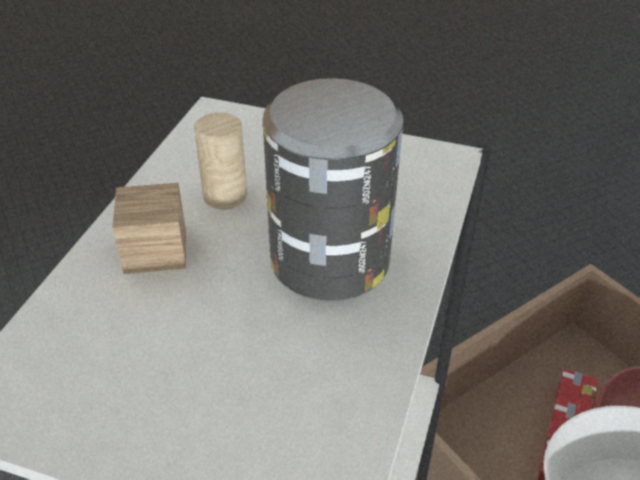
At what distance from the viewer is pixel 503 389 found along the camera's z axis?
108.3 centimetres

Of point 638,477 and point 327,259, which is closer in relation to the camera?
point 327,259

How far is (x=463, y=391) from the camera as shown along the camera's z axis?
1069 millimetres

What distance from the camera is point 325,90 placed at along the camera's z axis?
0.402 meters

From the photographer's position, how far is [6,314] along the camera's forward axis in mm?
1192

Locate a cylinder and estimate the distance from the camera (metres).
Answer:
(221, 160), 0.470 metres

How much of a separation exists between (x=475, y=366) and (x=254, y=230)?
647mm

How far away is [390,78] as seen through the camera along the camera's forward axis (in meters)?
1.753

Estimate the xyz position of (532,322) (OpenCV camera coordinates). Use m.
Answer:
(0.311, 0.121, 1.079)

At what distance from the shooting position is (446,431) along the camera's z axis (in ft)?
3.378

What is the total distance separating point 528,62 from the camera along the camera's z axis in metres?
1.813

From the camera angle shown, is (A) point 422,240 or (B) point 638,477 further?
(B) point 638,477

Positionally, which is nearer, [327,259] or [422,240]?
[327,259]

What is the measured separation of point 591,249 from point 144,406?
109.7 centimetres

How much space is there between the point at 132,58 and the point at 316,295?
1.541 metres

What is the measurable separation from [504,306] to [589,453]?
1.160ft

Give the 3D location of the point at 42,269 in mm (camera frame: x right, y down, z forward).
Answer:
(-477, 51, 1269)

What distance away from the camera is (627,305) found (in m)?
1.071

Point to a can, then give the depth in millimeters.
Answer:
(331,186), 374 millimeters
